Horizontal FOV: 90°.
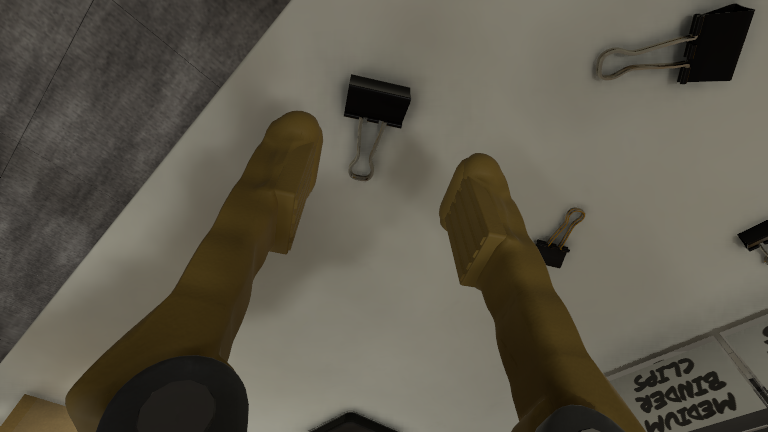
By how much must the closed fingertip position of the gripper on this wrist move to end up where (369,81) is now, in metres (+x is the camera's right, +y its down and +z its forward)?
(-0.006, -0.041, 0.026)

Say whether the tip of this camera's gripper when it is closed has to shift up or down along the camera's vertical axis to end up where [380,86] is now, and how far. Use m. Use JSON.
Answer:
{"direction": "up", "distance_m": 0.038}

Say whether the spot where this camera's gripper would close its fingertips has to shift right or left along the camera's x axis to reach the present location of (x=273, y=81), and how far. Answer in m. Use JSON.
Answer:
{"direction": "left", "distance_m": 0.047}

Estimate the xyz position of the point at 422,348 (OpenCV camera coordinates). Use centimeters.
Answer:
(2.8, 9.7, 28.5)

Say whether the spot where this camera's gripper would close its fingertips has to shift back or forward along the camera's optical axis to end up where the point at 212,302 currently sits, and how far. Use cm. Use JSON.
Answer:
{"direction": "back", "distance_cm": 6.6}

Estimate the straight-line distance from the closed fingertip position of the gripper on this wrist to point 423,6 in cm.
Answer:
6.7

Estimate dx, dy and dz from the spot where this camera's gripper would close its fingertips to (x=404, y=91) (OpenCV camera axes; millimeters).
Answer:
(8, -37, 27)

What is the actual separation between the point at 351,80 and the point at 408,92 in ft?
0.079

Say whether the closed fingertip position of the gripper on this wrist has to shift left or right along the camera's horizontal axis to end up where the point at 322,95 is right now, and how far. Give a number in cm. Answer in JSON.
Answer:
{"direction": "left", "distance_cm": 2.7}

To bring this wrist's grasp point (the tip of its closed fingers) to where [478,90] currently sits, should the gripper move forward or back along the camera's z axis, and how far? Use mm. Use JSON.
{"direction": "forward", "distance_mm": 32}

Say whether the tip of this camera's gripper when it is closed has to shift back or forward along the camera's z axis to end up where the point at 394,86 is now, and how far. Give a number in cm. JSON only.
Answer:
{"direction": "forward", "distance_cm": 2.8}

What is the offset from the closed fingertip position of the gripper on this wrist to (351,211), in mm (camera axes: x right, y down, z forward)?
(-18, 13, 72)

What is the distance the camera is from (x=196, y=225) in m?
0.212

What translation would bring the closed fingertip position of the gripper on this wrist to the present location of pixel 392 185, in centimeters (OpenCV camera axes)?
(0.4, 0.0, 6.2)

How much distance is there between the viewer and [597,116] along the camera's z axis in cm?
17.4

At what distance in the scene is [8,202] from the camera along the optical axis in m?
1.115

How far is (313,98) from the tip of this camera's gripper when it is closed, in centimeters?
5.8

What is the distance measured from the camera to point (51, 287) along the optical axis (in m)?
1.340
